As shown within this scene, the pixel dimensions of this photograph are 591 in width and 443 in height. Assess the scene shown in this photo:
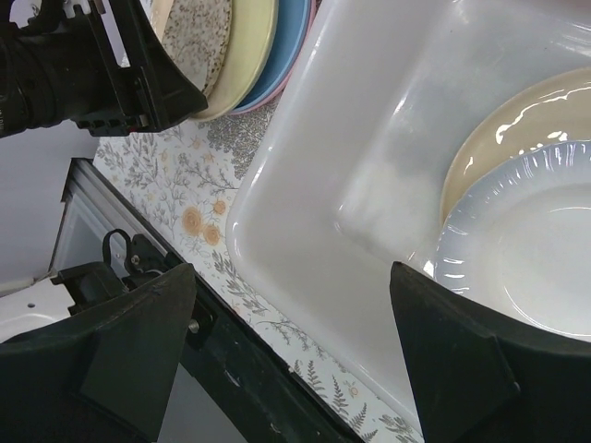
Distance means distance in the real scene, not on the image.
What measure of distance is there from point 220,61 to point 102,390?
36.1cm

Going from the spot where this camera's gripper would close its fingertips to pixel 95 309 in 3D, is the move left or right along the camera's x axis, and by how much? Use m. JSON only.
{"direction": "left", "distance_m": 0.052}

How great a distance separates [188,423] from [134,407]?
1.715 feet

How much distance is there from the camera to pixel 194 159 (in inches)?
19.18

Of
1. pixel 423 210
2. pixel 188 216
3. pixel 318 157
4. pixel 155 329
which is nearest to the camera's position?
pixel 155 329

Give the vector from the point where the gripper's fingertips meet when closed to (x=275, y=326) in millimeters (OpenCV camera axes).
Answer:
(-23, 101, 284)

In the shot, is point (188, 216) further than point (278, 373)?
Yes

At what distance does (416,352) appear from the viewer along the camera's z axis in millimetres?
118

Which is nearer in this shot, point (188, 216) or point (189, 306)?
point (189, 306)

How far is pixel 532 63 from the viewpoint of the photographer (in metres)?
0.276

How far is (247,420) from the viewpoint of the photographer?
0.472 m

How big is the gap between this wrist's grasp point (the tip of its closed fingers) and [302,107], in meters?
0.147

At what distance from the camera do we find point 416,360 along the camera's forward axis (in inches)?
4.67

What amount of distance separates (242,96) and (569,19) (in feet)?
0.906

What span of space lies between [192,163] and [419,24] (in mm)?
319

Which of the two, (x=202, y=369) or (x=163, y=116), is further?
(x=202, y=369)

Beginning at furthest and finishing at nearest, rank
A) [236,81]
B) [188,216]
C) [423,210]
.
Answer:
[188,216]
[236,81]
[423,210]

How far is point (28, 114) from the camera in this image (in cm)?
23.6

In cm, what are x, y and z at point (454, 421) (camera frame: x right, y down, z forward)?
(4.0, 4.9, 9.0)

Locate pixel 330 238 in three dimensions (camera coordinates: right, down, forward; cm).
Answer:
(3.5, 1.3, 37.1)

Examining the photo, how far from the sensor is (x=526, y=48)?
278mm

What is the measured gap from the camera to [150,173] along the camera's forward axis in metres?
0.539

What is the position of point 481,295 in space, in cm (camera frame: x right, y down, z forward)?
(14.2, 5.4, 27.6)

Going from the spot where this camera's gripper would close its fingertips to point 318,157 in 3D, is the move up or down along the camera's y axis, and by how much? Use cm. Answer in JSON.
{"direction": "up", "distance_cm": 7.6}

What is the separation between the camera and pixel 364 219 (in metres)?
0.360

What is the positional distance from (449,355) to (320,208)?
0.266 metres

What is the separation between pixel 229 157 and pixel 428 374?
38.9 cm
